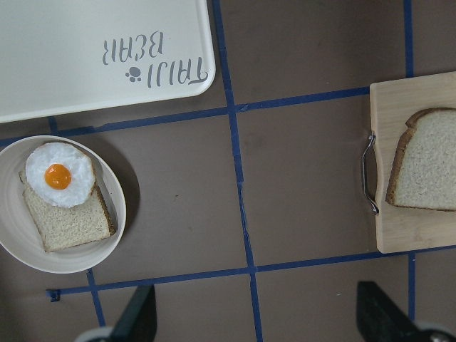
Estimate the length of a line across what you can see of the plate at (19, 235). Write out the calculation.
Actual size ≈ 19.4 cm
Opposite edges: (63, 137), (63, 273)
Size in pixels = 273 - 137 = 136 px
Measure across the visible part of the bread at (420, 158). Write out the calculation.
Actual size ≈ 12.7 cm
Opposite edges: (420, 111), (420, 207)
Size in pixels = 207 - 111 = 96 px
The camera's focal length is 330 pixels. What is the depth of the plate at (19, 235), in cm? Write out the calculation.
Distance from the camera = focal length · actual size / size in pixels = 330 · 19.4 / 136 = 47.1 cm
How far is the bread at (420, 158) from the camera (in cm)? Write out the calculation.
Distance from the camera = focal length · actual size / size in pixels = 330 · 12.7 / 96 = 43.7 cm
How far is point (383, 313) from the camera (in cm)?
11.9
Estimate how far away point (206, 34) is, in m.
0.419
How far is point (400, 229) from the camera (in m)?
0.463
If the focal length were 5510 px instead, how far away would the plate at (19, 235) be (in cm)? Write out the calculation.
Distance from the camera = focal length · actual size / size in pixels = 5510 · 19.4 / 136 = 786.0 cm
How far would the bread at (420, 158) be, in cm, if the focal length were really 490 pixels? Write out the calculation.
Distance from the camera = focal length · actual size / size in pixels = 490 · 12.7 / 96 = 64.8 cm
